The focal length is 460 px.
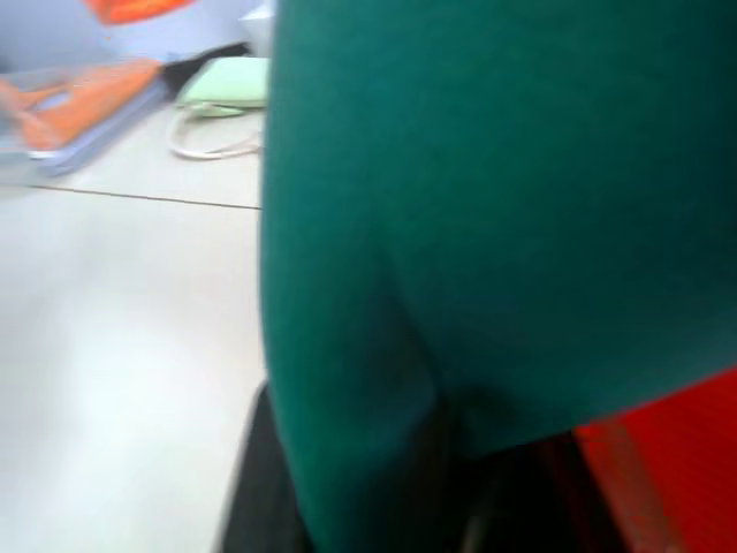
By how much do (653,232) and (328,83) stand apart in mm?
41

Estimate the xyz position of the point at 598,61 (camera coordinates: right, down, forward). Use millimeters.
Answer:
(25, -23, 47)

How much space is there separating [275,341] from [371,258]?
0.02 meters

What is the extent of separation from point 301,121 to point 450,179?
0.02m

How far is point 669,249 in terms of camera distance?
2.09 inches

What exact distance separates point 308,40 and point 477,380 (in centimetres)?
4.8

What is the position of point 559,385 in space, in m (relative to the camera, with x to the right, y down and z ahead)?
(0.027, 0.015, 0.061)

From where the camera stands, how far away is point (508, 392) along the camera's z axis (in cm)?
6.2

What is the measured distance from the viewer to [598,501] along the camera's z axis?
5.5 centimetres

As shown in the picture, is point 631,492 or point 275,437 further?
point 631,492

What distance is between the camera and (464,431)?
64mm

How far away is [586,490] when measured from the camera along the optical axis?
0.184ft

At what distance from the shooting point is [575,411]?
62 millimetres

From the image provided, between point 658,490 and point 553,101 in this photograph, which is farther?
point 658,490

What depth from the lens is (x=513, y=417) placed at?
6.3 centimetres

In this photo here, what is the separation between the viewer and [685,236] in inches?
2.05

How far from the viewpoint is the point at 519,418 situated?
6.3cm

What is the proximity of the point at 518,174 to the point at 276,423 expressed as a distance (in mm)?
44

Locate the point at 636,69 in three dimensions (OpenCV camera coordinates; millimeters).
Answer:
(28, -21, 46)

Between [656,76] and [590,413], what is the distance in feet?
0.14
